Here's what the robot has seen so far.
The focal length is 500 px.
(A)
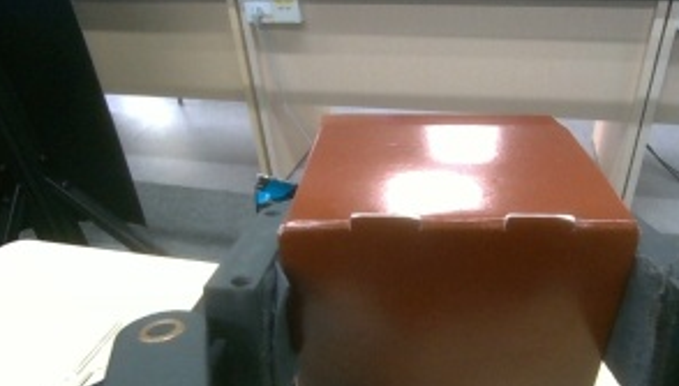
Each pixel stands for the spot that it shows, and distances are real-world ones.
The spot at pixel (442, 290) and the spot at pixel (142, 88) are 6.2 ft apart.
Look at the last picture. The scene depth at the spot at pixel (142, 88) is 5.9 ft.
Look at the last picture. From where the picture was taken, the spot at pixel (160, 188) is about 6.2 ft away.
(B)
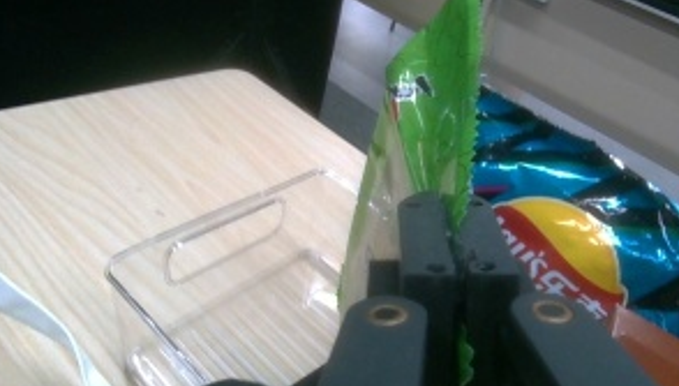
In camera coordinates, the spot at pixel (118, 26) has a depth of 4.2 ft.
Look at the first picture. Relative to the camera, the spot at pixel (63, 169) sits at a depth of 4.6 ft.
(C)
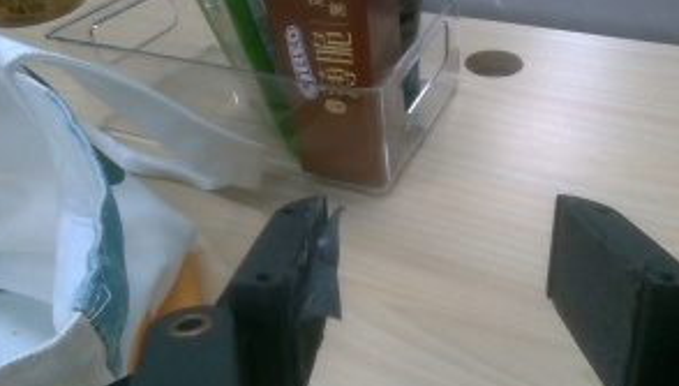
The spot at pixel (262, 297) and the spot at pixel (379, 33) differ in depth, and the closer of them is the spot at pixel (262, 297).
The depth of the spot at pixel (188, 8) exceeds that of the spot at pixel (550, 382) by 0.8 ft.
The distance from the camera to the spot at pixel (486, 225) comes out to 0.9 ft.
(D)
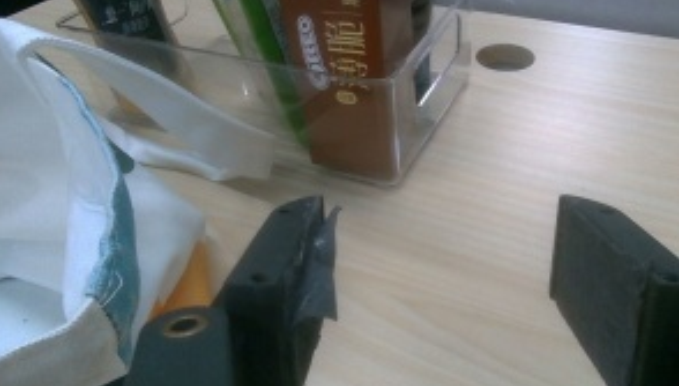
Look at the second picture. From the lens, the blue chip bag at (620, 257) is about 0.5 ft away.
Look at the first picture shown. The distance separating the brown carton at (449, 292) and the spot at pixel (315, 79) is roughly 5.1 ft.
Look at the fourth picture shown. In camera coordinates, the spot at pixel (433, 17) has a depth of 1.1 ft.
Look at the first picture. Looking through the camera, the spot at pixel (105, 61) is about 5.9 ft away.
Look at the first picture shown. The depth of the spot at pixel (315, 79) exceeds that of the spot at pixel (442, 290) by 5.0 ft.
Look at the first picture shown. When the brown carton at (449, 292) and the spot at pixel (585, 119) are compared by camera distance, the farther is the spot at pixel (585, 119).
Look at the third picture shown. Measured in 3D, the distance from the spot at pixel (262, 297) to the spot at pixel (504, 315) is 0.6 ft.
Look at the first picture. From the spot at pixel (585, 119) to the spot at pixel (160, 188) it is 4.8 ft.
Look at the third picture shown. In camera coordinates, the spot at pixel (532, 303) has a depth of 0.8 ft.
